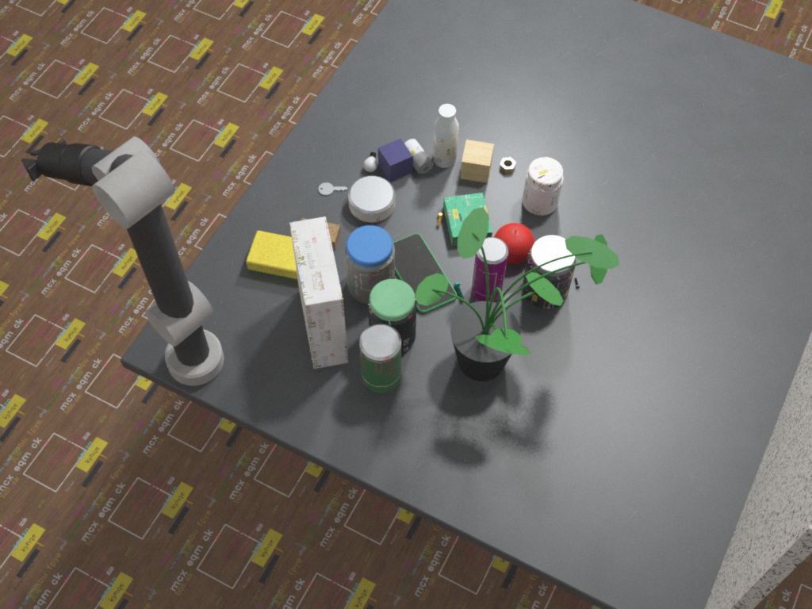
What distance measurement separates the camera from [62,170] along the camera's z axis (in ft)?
5.50

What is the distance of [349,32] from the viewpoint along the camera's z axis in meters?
3.19

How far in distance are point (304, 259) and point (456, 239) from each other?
0.35m

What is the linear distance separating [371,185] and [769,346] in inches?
29.42

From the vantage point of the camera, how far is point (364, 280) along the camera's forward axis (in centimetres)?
182.2

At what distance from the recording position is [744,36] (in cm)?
319.0

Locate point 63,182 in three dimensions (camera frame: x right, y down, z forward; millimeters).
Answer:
(-909, -323, 2903)

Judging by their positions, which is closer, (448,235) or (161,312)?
(161,312)

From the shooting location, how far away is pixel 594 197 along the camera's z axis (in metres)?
2.01

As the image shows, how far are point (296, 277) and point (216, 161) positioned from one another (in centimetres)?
114.0

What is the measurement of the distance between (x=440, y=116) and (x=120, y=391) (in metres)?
1.12

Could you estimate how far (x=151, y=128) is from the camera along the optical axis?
118.12 inches

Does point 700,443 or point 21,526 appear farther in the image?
point 21,526

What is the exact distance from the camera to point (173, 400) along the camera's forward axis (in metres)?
2.58

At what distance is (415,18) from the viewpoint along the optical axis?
2.24 metres

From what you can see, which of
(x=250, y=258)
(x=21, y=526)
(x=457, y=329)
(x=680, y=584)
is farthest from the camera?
(x=21, y=526)

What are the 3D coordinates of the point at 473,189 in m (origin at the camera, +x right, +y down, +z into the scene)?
(0.125, -0.212, 2.020)
